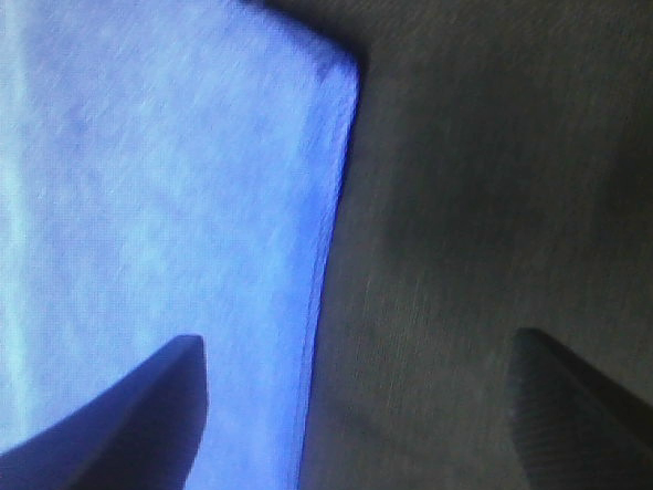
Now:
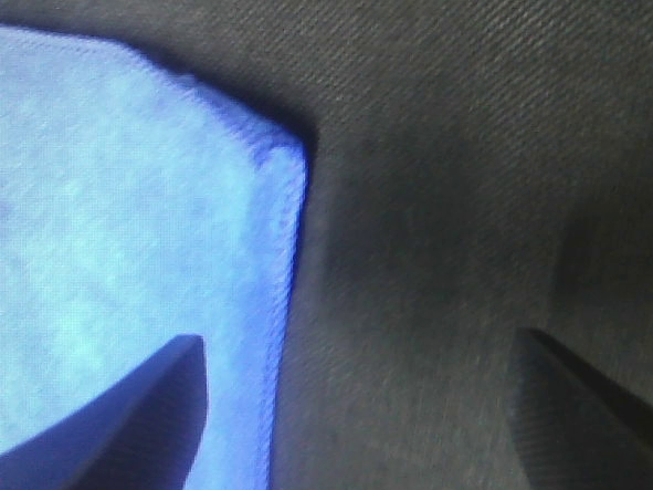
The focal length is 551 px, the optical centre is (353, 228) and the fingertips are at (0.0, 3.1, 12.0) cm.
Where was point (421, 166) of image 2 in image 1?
[459, 86]
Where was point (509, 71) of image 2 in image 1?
out of view
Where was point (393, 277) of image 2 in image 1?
[432, 187]
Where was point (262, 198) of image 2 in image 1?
[318, 114]
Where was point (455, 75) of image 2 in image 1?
[494, 2]
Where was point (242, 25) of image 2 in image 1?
out of view
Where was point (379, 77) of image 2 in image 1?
[426, 5]
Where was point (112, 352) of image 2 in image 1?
[176, 256]
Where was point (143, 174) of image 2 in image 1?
[211, 93]
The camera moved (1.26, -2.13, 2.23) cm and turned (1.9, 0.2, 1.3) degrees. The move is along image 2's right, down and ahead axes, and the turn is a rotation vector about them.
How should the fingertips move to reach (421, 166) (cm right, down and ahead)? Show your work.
Match in image 1: (459, 86)
Lens distortion: small
Corrected for the turn = (459, 86) rotated by (-1.9, -0.2, -1.3) degrees = (453, 103)
Shift in y = 103 - 166 = -63 px
Pixels from centre = 103 - 228 = -125 px
Depth = (focal length × move down - pixels from centre × move ahead) / shift = (551 × (-2.13) - (-125) × 2.23) / (-63) = (-1173.63 - (-278.75)) / (-63) = -894.88 / (-63) = 14.2 cm
Right of the camera = (x - centre x) × depth / focal length = (421 - 353) × 14.2 / 551 = 1.8 cm
Down from the camera = (y - centre y) × depth / focal length = (166 - 228) × 14.2 / 551 = -1.6 cm
From the fingertips = (right, down, depth) - fingertips = (1.8, -1.6, 14.2) - (0.0, 3.1, 12.0) = (1.8, -4.7, 2.2) cm
Between the fingers? no
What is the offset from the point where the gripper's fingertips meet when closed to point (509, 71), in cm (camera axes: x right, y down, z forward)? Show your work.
Match in image 1: out of view, so can't triangulate
Depth by eye ≈ 13.1 cm
Right of the camera = (x - centre x) × depth / focal length = (509 - 353) × 13.1 / 551 = 3.7 cm
Down from the camera = (y - centre y) × depth / focal length = (71 - 228) × 13.1 / 551 = -3.7 cm
From the fingertips = (right, down, depth) - fingertips = (3.7, -3.7, 13.1) - (0.0, 3.1, 12.0) = (3.7, -6.8, 1.1) cm
Between the fingers? no
